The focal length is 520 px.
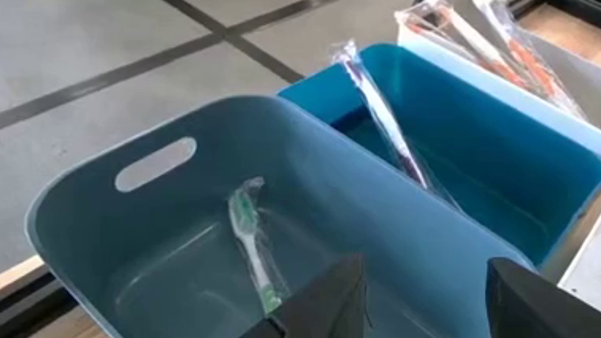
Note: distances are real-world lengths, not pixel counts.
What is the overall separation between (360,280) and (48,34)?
2.296m

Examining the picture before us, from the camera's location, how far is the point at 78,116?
1.773m

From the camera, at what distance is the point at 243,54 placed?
210.1 centimetres

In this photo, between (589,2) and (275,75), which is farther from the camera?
(275,75)

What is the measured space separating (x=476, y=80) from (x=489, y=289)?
27.4 cm

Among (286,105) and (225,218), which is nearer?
(286,105)

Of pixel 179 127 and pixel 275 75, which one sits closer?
pixel 179 127

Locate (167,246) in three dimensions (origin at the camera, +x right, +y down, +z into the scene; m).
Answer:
(-0.073, 0.044, 0.301)

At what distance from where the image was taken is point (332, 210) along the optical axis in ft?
0.984

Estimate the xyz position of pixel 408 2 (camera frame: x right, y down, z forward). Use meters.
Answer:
(0.546, -0.834, 2.568)

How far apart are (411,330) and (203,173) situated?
0.146 m

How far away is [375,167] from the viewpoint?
26.4 cm

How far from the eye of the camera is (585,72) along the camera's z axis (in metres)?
0.407

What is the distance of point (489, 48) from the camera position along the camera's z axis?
39.4 cm

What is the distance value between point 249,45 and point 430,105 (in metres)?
1.854

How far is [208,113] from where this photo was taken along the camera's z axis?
290 millimetres

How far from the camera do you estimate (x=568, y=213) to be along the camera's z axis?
31.8 centimetres
